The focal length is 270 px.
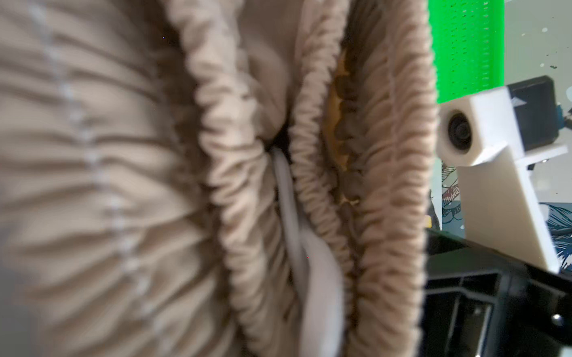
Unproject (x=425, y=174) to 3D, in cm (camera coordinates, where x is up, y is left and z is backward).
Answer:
(0.1, -3.8, -7.0)

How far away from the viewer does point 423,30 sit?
0.232 ft

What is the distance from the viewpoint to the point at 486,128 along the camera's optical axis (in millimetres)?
123

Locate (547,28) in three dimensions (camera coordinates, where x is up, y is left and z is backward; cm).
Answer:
(28.2, -52.7, -51.5)

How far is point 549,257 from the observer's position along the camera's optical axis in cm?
13.1

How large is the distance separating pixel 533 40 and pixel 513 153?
630 millimetres

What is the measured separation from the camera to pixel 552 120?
11.6 centimetres

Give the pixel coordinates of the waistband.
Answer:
[378, 191]

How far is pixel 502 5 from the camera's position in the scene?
32.1 cm

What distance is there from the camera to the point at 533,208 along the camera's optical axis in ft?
0.437

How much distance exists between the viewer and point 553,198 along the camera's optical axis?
50.4 centimetres

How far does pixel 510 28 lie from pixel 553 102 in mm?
625

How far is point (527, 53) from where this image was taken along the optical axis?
1.751ft

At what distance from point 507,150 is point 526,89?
0.026m
